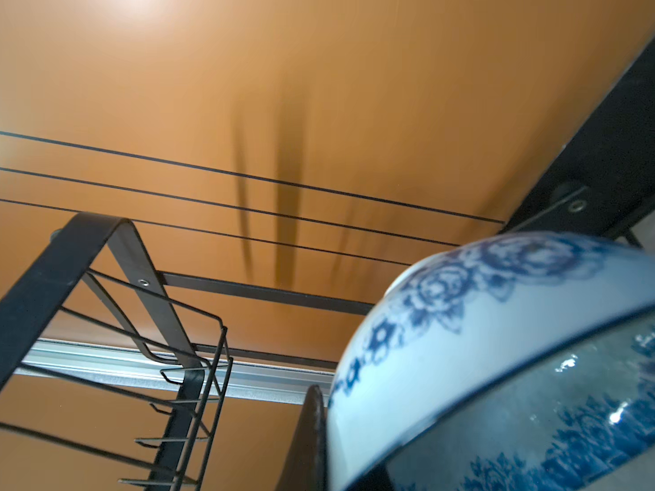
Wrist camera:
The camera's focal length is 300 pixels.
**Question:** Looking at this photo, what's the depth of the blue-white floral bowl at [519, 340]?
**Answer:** Approximately 2.1 in

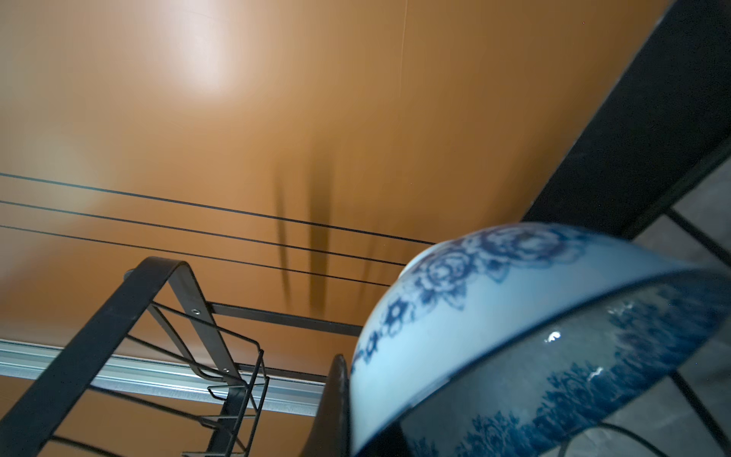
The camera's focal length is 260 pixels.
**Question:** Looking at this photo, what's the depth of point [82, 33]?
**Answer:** Approximately 6.4 in

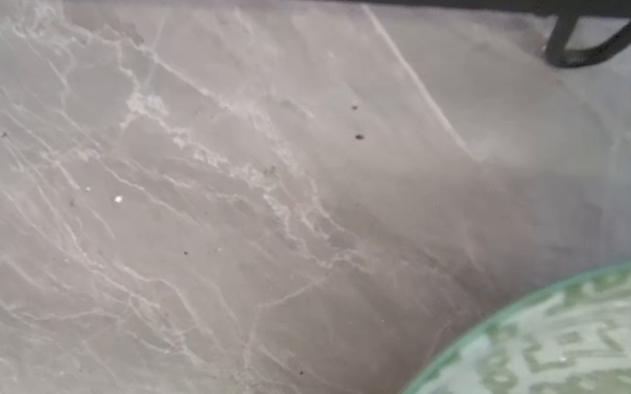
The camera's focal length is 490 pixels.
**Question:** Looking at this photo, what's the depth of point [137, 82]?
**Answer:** Approximately 5.3 in

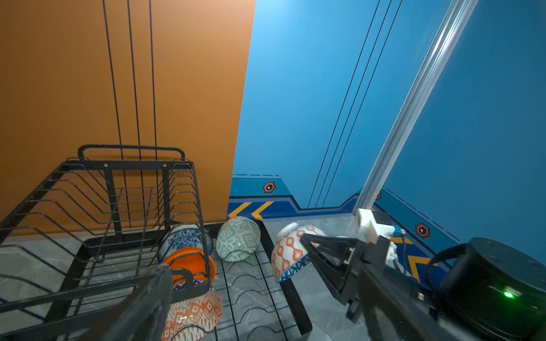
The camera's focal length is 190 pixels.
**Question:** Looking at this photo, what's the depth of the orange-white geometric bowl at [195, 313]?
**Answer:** Approximately 14.6 in

